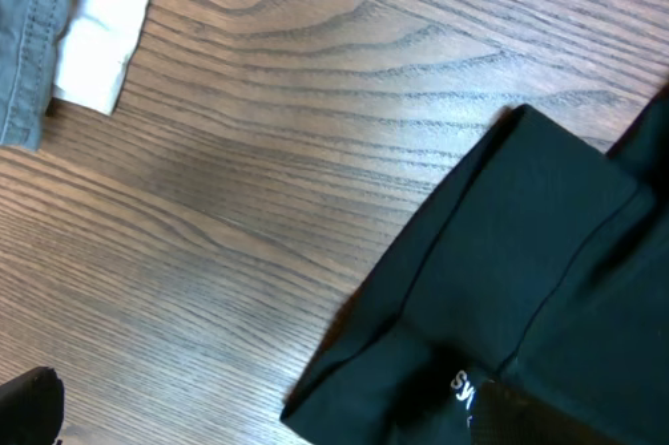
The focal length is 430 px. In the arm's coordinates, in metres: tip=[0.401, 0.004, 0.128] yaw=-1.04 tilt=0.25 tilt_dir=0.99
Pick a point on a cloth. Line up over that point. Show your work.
Cloth: at (527, 286)
Spot straight below the gripper: (298, 247)
Error right in the image ≈ 0.112 m
Error up in the image ≈ -0.013 m
Image right, in the arm's axes = (cos(yaw), sin(yaw)) = (cos(-1.04), sin(-1.04)) = (0.506, -0.862)
Image up, in the arm's axes = (-sin(yaw), cos(yaw)) = (0.862, 0.506)
Move = error right × image right + error up × image up = 0.112 × (0.506, -0.862) + (-0.013) × (0.862, 0.506) = (0.045, -0.103) m
New position = tip + move = (0.401, 0.004) + (0.045, -0.103) = (0.446, -0.099) m
Length of the move = √(0.045² + (-0.103)²) = 0.112 m
Lined up before moving (within 0.02 m)? 0.112 ≥ 0.02, so no
